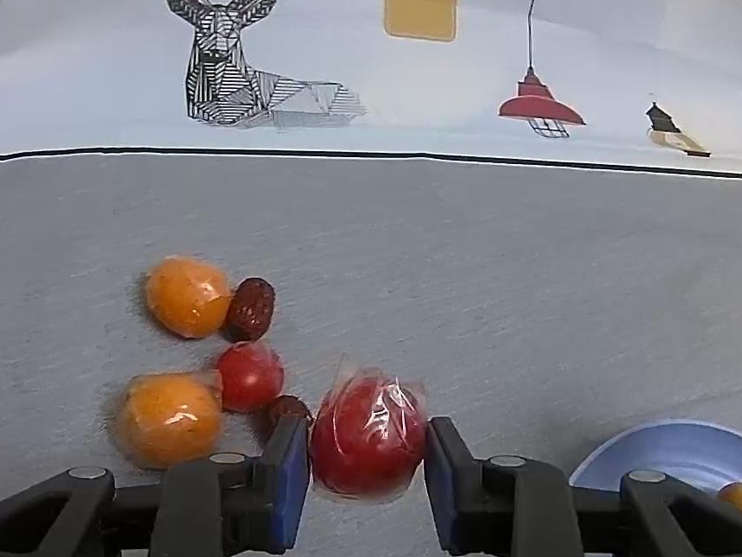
For it to be horizontally centred in the picture, the blue plate at (698, 453) would have to travel to the left.
The side of the image the blue plate at (698, 453) must move toward to reach the orange fruit at (185, 294) is the left.
To reach the red tomato at (252, 371), the blue plate at (698, 453) would have to move horizontally in the image, toward the left.
